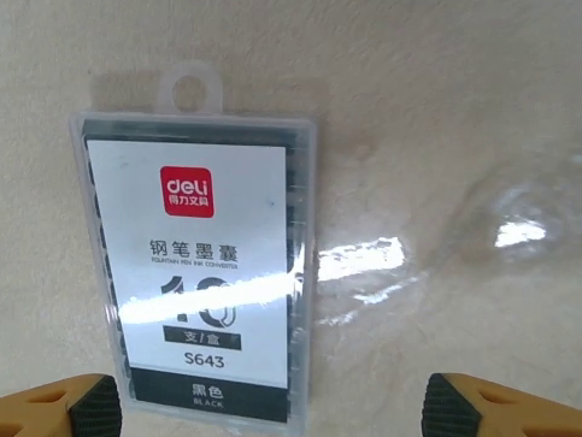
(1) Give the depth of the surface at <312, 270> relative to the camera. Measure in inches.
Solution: approx. 4.7in
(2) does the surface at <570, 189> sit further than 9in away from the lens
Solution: no
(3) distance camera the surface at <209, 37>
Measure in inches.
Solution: approx. 3.9in
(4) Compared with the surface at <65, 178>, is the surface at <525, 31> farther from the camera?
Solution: no
